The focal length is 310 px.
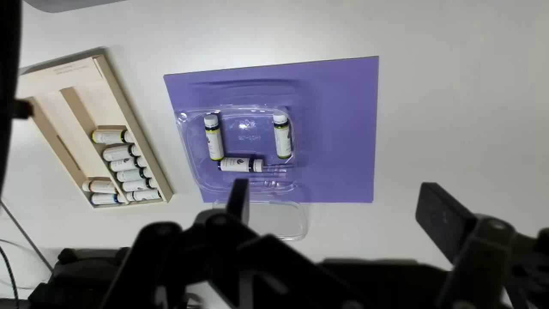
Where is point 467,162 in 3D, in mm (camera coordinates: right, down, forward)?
(307, 10, 508)

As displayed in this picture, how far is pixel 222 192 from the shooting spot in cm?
61.1

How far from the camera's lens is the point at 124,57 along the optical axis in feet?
1.623

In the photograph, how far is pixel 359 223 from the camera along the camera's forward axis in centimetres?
60.6

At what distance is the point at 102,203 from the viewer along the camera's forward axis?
638 millimetres

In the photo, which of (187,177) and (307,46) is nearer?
(307,46)

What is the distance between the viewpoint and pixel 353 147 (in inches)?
20.49

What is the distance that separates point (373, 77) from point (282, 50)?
5.38 inches

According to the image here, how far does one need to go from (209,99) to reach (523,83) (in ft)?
1.492

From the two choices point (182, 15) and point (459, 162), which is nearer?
point (182, 15)

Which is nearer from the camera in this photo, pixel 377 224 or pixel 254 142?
pixel 254 142

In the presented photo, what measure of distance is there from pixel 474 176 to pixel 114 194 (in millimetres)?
658

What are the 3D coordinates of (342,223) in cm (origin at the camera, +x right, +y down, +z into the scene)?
(12.7, 13.1, 61.2)

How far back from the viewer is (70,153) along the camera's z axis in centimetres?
61.2

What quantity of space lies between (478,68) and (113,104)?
57.1 centimetres

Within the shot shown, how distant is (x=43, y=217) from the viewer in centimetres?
72.9

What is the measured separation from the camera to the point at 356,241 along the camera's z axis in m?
0.632

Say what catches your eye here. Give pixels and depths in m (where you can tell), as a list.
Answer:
- purple mat (336, 128): 0.506 m
- clear container (244, 126)
- table (450, 107): 0.464 m
